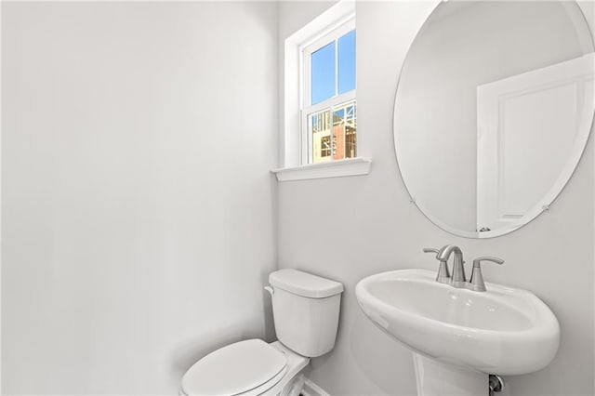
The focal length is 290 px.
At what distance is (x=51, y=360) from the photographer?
1.08 meters

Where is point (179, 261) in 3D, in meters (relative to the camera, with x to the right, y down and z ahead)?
(-0.55, 0.30, 1.36)

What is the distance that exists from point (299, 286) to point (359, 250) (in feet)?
1.04

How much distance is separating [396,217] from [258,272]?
0.87m

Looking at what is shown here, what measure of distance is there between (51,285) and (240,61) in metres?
1.32

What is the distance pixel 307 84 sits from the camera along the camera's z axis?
179cm

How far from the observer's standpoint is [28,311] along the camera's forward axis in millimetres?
1035

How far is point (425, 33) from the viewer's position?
1062mm

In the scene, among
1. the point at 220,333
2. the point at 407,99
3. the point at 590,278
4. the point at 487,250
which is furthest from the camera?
the point at 220,333

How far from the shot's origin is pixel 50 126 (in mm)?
1069

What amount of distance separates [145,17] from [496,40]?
1.38 m

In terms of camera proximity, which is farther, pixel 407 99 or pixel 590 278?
pixel 407 99

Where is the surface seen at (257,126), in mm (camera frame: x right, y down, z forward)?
(-230, -404, 1642)

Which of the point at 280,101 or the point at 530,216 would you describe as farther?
the point at 280,101

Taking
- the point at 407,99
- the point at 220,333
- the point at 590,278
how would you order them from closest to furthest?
the point at 590,278 → the point at 407,99 → the point at 220,333

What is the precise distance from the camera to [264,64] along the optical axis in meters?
1.68

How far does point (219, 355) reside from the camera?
1.29 m

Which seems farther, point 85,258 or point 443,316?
point 85,258

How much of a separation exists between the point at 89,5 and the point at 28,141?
0.59 m

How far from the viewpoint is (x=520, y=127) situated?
34.0 inches

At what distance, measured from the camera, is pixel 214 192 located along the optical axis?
4.82 ft

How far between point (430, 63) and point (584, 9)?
40 centimetres

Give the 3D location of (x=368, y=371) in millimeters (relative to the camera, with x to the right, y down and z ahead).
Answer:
(310, 756, 1262)
